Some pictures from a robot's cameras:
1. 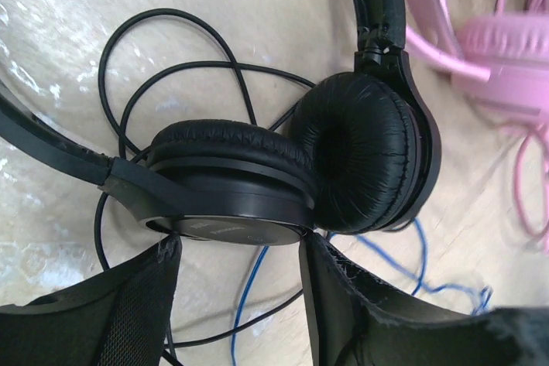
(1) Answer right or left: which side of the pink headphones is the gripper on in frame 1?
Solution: left
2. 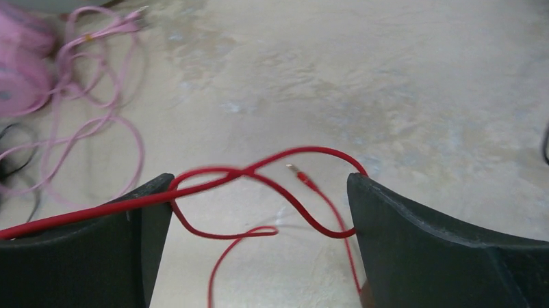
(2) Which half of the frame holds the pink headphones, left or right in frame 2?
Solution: left
